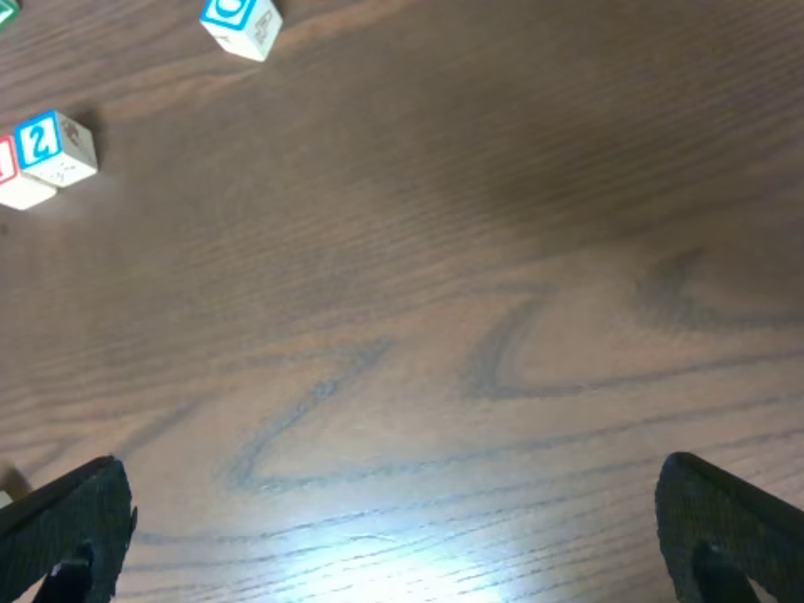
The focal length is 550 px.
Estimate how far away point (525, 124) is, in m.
0.285
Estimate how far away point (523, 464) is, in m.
0.262
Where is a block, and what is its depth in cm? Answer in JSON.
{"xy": [240, 39], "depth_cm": 30.6}
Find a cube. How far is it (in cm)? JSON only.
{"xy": [57, 151], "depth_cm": 30.8}
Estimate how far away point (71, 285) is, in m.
0.331
